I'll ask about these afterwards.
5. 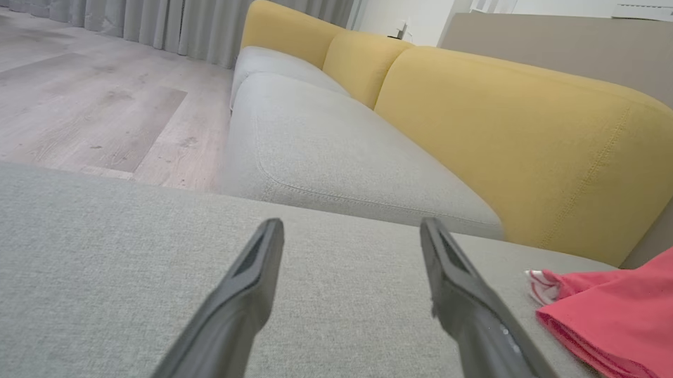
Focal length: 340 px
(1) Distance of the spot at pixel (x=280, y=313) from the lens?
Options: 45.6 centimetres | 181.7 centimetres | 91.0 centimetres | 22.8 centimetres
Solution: 22.8 centimetres
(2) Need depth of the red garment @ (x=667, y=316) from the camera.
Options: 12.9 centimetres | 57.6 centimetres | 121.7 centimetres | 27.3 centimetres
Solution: 27.3 centimetres
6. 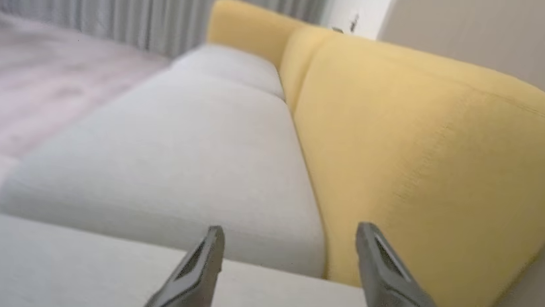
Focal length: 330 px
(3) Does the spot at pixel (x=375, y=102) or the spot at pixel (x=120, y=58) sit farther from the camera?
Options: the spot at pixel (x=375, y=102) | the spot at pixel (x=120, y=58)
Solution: the spot at pixel (x=120, y=58)
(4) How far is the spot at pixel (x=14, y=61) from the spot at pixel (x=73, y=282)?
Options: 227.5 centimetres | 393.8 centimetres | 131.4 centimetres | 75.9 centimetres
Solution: 227.5 centimetres
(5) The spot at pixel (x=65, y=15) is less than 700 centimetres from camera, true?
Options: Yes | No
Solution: Yes
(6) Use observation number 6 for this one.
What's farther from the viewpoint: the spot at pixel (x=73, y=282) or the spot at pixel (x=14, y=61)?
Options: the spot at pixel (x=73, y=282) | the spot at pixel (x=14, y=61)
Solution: the spot at pixel (x=14, y=61)
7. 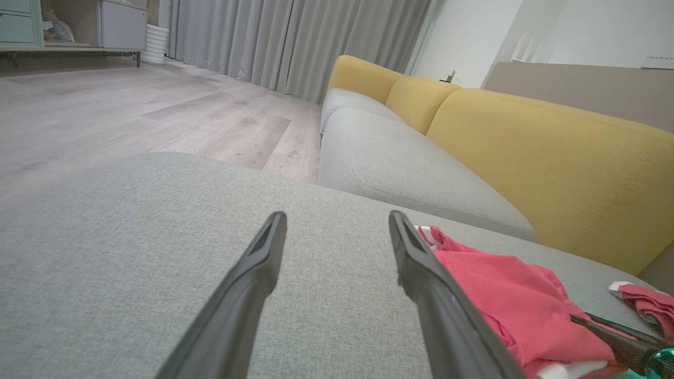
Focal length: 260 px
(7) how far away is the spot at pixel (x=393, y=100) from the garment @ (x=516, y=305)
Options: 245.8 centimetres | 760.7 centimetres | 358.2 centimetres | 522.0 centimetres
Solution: 245.8 centimetres
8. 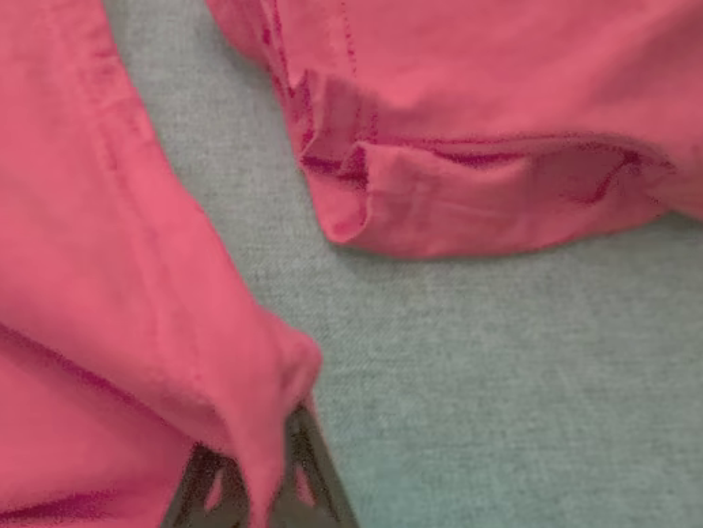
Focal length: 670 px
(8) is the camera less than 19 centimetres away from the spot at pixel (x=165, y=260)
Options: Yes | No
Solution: Yes
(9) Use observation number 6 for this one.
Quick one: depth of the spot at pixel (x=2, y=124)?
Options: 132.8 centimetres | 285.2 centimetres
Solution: 132.8 centimetres
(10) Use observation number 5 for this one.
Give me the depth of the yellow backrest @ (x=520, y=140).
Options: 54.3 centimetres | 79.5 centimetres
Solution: 79.5 centimetres
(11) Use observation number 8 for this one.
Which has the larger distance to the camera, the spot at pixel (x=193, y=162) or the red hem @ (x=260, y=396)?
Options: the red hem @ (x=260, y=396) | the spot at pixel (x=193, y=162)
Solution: the spot at pixel (x=193, y=162)
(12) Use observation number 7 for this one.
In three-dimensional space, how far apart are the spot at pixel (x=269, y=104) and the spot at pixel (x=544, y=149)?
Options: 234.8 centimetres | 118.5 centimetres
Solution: 234.8 centimetres
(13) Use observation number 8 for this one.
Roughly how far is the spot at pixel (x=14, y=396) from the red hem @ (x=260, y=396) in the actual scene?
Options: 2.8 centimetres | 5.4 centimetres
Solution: 5.4 centimetres
